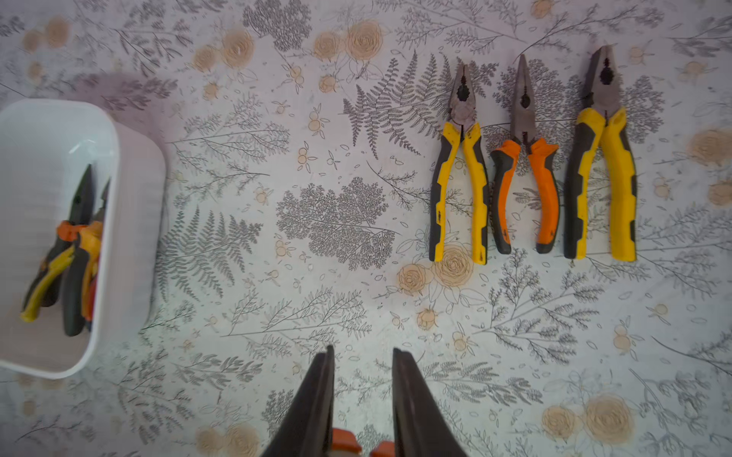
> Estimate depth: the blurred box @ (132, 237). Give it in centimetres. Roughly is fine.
I'd estimate 27 centimetres.
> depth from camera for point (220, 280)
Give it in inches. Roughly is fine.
It's 12 inches away.
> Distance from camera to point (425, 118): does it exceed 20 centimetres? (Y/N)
Y
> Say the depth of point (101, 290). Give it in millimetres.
The depth is 236 millimetres.
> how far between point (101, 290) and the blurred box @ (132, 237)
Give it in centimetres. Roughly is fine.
It comes to 5 centimetres.
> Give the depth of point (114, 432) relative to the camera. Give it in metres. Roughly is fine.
That's 0.31 metres.
